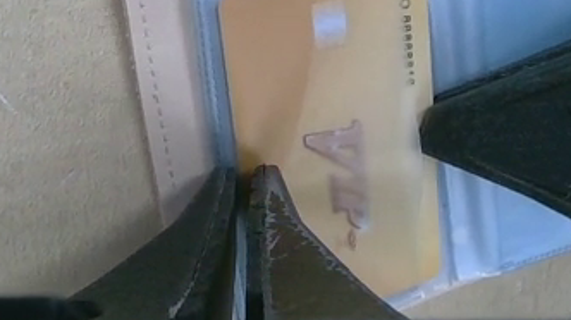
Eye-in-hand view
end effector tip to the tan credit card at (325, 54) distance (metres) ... 0.04
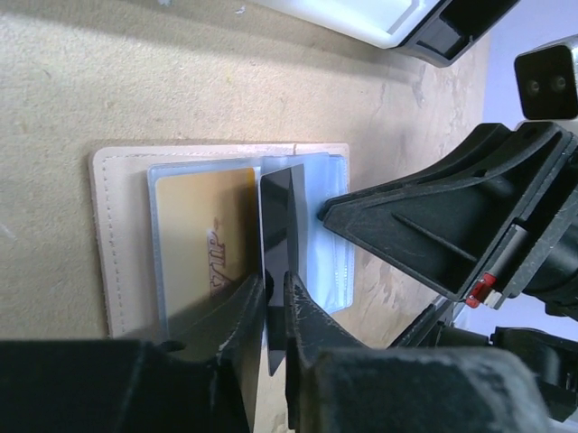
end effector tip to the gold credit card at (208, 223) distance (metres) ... 0.04
